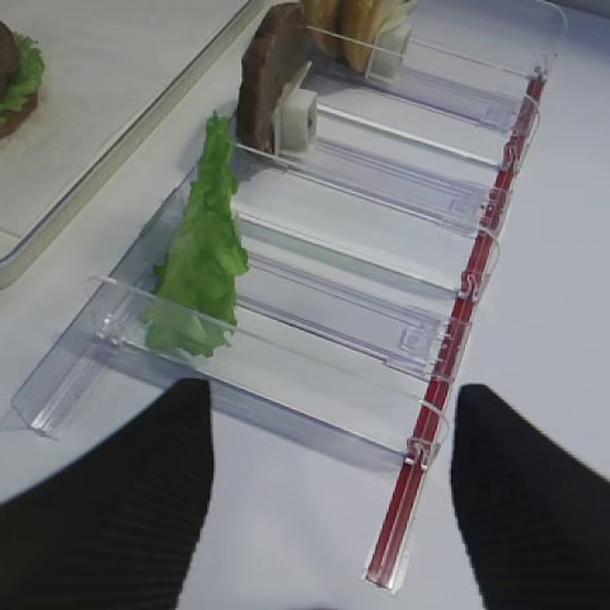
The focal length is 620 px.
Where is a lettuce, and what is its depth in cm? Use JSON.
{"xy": [206, 259], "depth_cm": 27.3}
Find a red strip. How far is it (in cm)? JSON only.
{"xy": [381, 572], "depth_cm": 26.7}
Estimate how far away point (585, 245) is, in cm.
39.2
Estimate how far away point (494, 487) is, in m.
0.095
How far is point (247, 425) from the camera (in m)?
0.300
